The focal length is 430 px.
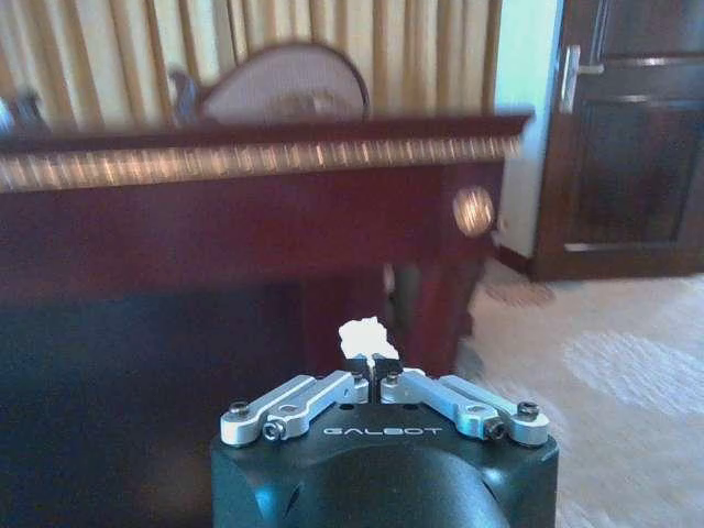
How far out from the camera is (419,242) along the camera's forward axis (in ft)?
1.48

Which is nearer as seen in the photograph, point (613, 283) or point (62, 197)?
point (62, 197)

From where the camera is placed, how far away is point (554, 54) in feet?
5.71

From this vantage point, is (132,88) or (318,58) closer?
(318,58)

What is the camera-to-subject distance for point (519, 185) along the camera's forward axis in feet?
6.71

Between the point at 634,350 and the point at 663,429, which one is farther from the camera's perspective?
the point at 634,350

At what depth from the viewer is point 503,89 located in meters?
2.13

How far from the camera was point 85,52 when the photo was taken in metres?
2.08

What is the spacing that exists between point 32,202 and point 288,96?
4.604 feet

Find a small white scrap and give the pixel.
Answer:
[367, 333]

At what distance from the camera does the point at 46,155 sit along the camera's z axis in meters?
0.35

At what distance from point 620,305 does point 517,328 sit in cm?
53.2

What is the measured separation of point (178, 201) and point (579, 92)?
184.4 cm

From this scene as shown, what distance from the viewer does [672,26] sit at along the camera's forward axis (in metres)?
1.65

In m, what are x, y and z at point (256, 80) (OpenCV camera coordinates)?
(-0.378, -0.772, 1.788)

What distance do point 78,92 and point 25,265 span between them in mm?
2218

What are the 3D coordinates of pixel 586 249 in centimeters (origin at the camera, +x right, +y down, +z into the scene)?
(109.7, -7.8, 196.9)

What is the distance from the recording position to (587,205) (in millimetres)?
1894
